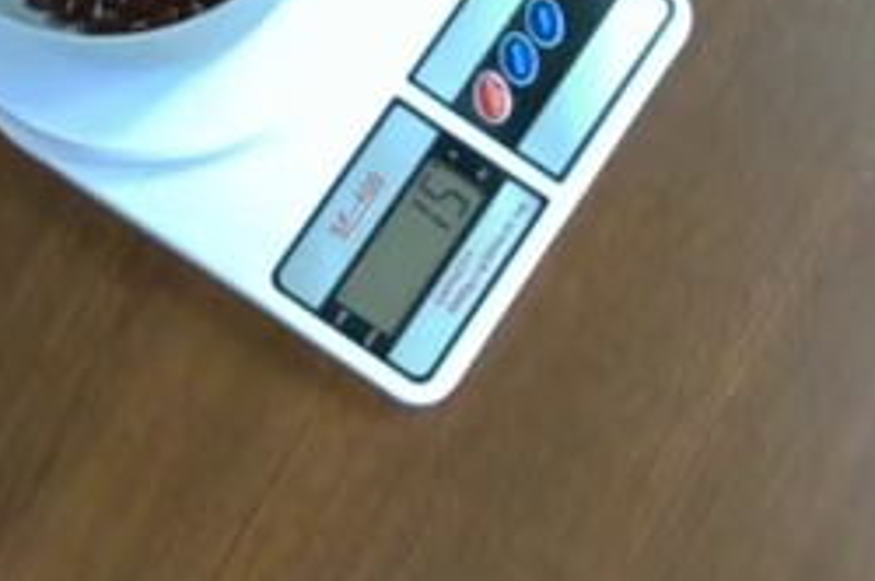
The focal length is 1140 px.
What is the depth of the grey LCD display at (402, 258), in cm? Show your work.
Physical span ≈ 5.0 cm
Edge pixels: (364, 316), (458, 177)
Span in the image = √((458 − 364)² + (316 − 177)²) = 168 px
Distance from the camera = focal length × physical span / span in the image = 1140 × 5.0 / 168 = 33.9 cm
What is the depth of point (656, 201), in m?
0.352
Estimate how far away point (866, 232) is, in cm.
34.7
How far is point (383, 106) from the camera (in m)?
0.338
